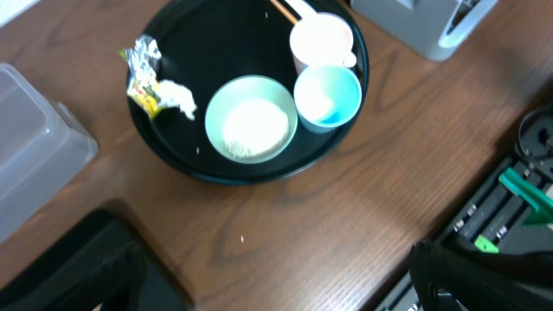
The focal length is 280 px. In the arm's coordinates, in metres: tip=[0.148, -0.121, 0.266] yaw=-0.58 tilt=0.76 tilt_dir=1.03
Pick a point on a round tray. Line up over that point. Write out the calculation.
Round tray: at (221, 37)
Where the gripper would land: (286, 247)
Error right in the picture: about -0.104 m
Error up in the picture: about 0.324 m
Picture right, in the arm's axes = (cos(yaw), sin(yaw)) = (cos(-0.58), sin(-0.58)) = (0.836, -0.548)
Picture up, in the arm's axes = (-sin(yaw), cos(yaw)) = (0.548, 0.836)
Move = error right * picture right + error up * picture up = -0.104 * (0.836, -0.548) + 0.324 * (0.548, 0.836) = (0.091, 0.328) m
New position = tip + move = (0.148, -0.121) + (0.091, 0.328) = (0.239, 0.207) m
Length of the move = sqrt(0.091^2 + 0.328^2) = 0.340 m
Lined up before moving (within 0.02 m)? 0.340 >= 0.02, so no
